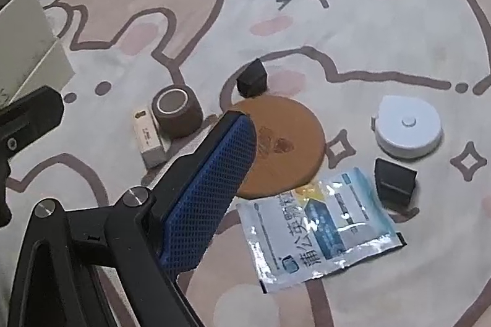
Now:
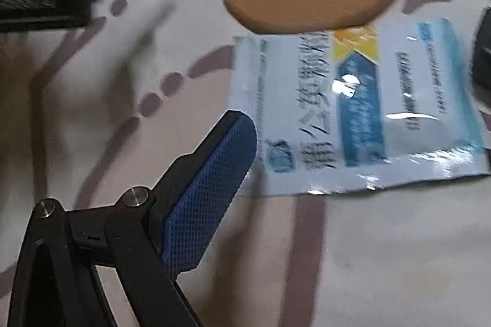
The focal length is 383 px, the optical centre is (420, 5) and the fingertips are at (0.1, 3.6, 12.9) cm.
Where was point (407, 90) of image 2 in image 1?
[346, 213]
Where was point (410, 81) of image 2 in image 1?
[346, 208]
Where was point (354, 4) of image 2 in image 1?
[300, 170]
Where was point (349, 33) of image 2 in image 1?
[303, 188]
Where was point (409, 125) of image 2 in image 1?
[352, 231]
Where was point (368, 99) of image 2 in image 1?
[327, 222]
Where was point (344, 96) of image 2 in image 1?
[313, 224]
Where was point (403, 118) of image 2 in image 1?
[348, 228]
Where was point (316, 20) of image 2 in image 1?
[281, 185]
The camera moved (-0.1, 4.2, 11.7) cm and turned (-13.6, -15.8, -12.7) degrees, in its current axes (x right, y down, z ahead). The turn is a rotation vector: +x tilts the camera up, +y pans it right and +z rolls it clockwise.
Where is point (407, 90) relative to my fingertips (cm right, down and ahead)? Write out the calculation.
Match in image 1: (346, 213)
Lens distortion: too large to triangulate
Estimated depth ≈ 13.7 cm
Right of the camera = (x - centre x) × depth / focal length = (407 - 420) × 13.7 / 383 = -0.5 cm
Down from the camera = (y - centre y) × depth / focal length = (90 - 5) × 13.7 / 383 = 3.0 cm
From the fingertips = (right, down, depth) - fingertips = (-0.5, 3.0, 13.7) - (0.1, 3.6, 12.9) = (-0.6, -0.6, 0.8) cm
If I closed now, would that point be between the fingertips? maybe
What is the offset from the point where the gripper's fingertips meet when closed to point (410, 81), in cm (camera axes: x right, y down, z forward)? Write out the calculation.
Match in image 1: (346, 208)
Lens distortion: too large to triangulate
Estimated depth ≈ 14.0 cm
Right of the camera = (x - centre x) × depth / focal length = (410 - 420) × 14.0 / 383 = -0.4 cm
Down from the camera = (y - centre y) × depth / focal length = (81 - 5) × 14.0 / 383 = 2.8 cm
From the fingertips = (right, down, depth) - fingertips = (-0.4, 2.8, 14.0) - (0.1, 3.6, 12.9) = (-0.5, -0.8, 1.1) cm
If I closed now, would that point be between the fingertips? maybe
